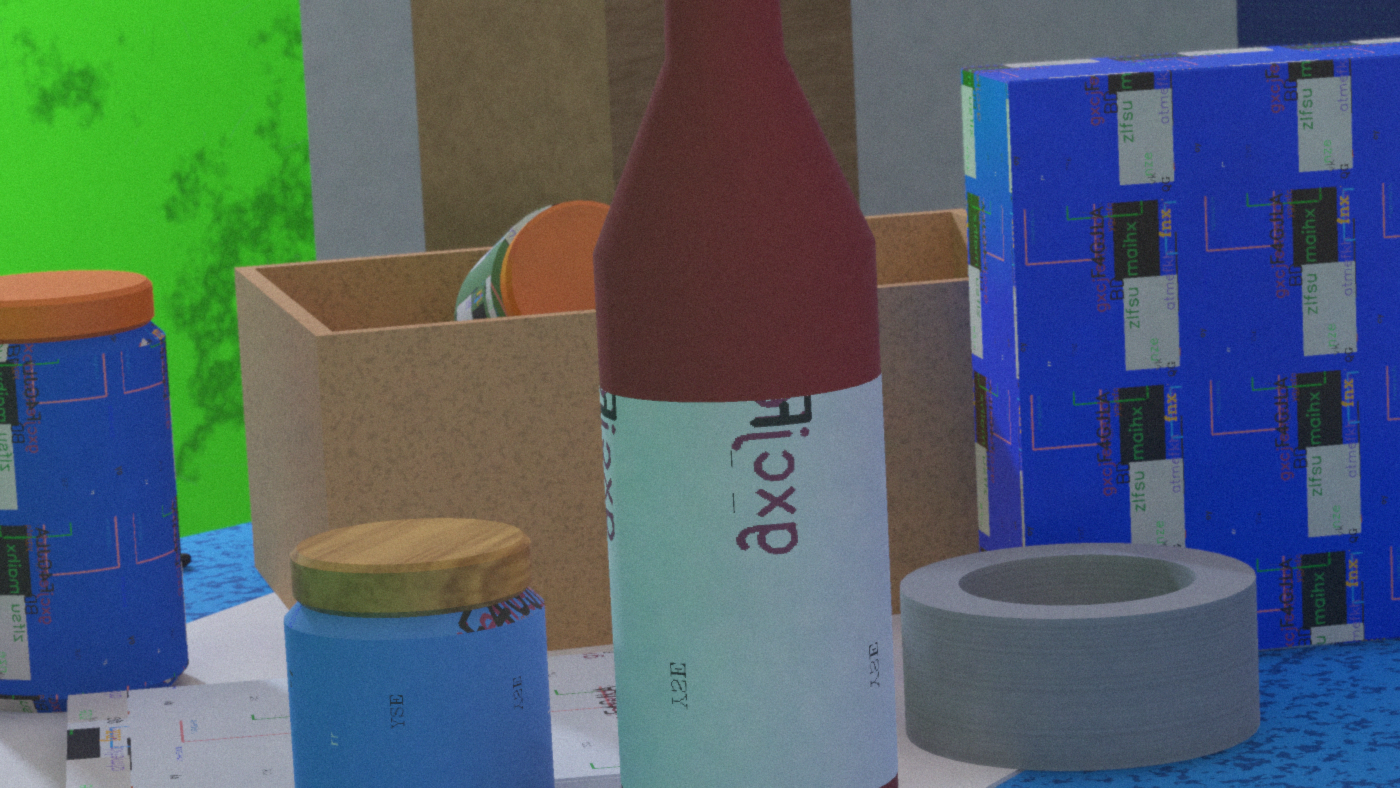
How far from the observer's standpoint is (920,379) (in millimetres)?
1501

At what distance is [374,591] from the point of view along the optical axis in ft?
3.74

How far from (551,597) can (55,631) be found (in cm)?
17.8

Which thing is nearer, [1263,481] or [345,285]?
[1263,481]

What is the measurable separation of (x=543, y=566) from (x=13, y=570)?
0.19 meters

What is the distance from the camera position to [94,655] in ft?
4.66

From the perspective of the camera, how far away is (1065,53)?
6.05 m

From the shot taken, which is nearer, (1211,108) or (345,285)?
(1211,108)

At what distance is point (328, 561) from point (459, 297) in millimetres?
468

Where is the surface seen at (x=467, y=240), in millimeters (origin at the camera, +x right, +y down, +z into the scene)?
(-247, -163, 4422)

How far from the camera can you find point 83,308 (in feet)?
4.61

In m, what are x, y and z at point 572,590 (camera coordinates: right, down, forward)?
(-0.045, 0.070, 1.480)

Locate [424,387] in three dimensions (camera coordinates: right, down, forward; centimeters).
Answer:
(-9.6, -0.2, 145.6)

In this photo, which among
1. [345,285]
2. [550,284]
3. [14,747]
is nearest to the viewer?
[14,747]

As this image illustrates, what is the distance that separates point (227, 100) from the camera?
299.4 centimetres

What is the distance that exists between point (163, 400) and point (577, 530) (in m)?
0.15

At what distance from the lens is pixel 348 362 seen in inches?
57.00

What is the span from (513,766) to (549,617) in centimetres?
32.5

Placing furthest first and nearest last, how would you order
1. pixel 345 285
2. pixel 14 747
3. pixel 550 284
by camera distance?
pixel 345 285
pixel 550 284
pixel 14 747

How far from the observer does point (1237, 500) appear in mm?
1417

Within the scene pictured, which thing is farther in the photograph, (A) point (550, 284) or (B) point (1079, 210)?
(A) point (550, 284)

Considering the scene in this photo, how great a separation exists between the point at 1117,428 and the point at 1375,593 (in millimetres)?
111

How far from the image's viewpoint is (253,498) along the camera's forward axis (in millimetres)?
1640
